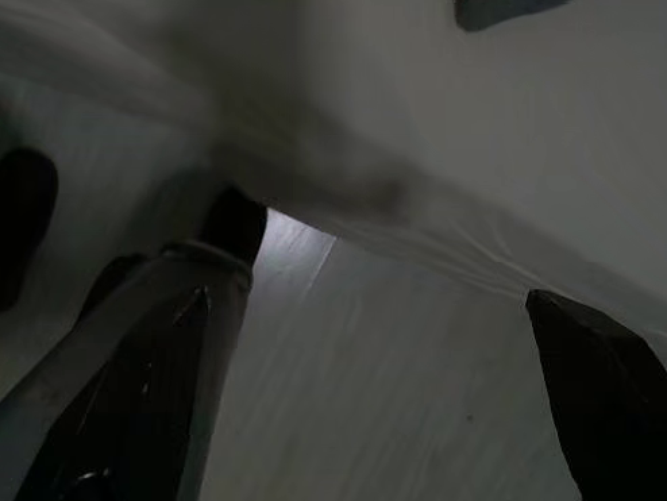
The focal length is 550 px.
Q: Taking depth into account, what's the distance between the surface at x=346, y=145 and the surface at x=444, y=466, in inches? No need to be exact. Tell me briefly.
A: The distance from the surface at x=346, y=145 to the surface at x=444, y=466 is 25 in.
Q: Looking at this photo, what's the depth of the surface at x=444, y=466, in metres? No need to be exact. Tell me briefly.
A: The surface at x=444, y=466 sits 0.73 m from the camera.
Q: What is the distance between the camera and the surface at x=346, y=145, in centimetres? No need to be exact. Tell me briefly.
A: Seen from the camera, the surface at x=346, y=145 lies at a depth of 22 cm.
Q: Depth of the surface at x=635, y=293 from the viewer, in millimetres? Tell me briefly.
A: The surface at x=635, y=293 lies at roughly 279 mm from the camera.
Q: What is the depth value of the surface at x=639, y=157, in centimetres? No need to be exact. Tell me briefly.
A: In this image, the depth of the surface at x=639, y=157 is roughly 24 cm.
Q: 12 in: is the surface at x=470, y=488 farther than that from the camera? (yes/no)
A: yes
